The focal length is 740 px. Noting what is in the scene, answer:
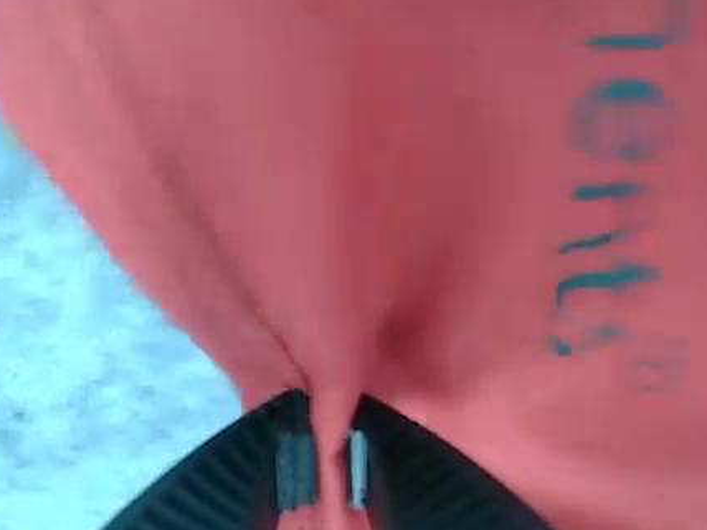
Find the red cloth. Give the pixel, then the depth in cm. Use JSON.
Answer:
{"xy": [506, 136], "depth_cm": 10.9}

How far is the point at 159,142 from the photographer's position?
105 millimetres

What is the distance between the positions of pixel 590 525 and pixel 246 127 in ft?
0.31

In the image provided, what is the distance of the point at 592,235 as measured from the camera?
11.5 centimetres

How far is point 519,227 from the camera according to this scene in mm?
114

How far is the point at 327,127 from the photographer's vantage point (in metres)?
0.11

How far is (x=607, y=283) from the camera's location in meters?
0.12

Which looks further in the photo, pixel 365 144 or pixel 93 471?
pixel 93 471

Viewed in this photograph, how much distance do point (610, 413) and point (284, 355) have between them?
2.21 inches

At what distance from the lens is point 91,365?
124mm

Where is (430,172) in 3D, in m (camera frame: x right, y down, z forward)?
(0.011, -0.014, 0.112)

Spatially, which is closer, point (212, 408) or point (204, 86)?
point (204, 86)

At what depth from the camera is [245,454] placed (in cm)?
11.2

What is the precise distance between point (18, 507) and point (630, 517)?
111 millimetres

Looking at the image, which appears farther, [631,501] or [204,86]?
[631,501]

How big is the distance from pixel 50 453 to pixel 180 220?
52 millimetres

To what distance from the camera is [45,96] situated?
100mm

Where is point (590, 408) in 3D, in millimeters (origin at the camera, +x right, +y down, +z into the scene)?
(40, 24, 126)
